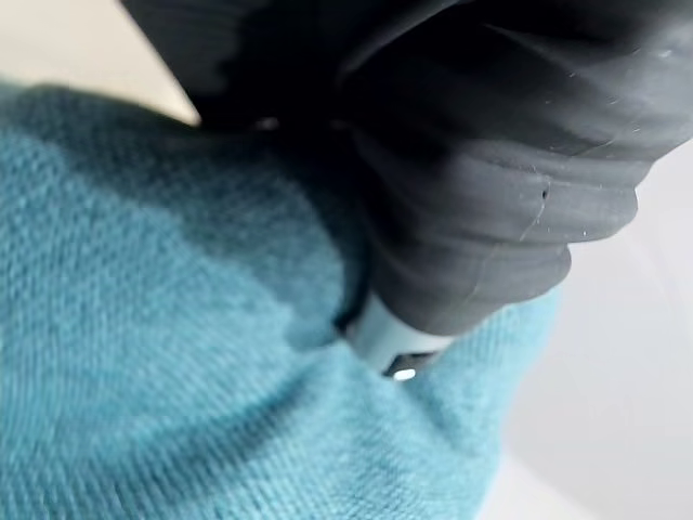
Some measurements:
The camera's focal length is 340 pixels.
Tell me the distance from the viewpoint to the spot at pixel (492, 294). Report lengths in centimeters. Somewhere near 7.0 cm.
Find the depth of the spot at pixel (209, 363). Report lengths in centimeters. About 7.4 cm.
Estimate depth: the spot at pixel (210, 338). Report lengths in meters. The spot at pixel (210, 338) sits about 0.074 m away.
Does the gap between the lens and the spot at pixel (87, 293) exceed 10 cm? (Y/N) N.
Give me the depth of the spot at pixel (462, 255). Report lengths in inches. 2.6 in or so.
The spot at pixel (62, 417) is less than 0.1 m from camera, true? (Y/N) Y.
